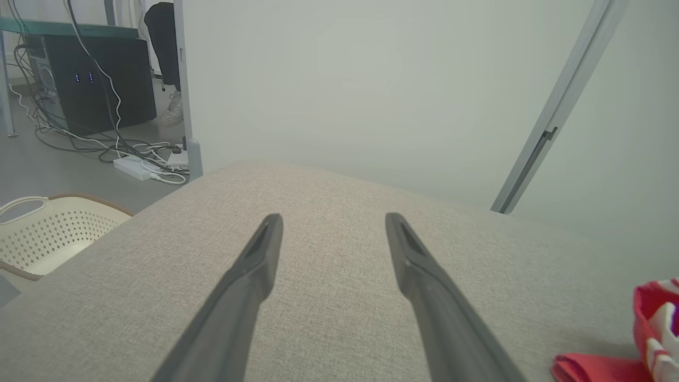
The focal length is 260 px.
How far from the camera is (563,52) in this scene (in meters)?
0.557

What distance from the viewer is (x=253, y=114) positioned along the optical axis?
2.522 feet

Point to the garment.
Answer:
(655, 319)

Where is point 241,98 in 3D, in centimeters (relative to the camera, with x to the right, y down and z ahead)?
(-27.7, -25.0, 75.0)

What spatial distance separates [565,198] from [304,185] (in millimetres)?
725

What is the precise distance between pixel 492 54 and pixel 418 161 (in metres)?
0.306

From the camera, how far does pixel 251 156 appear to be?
0.835m

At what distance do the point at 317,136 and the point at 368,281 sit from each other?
1.834 feet

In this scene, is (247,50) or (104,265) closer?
(104,265)

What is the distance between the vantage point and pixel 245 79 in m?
0.721

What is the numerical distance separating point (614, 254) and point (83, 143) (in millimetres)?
2190

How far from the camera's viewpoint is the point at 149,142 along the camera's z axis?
1.570 meters

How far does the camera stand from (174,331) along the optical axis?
20.1 centimetres

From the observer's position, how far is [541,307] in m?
0.266

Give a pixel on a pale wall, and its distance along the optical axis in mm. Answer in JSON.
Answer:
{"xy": [345, 80], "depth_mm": 674}

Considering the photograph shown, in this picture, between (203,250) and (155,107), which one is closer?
(203,250)

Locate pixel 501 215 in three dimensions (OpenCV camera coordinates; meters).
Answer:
(0.289, 0.052, 0.456)

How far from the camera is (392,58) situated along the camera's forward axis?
0.631 m

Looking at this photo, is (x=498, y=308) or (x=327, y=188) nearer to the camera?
(x=498, y=308)
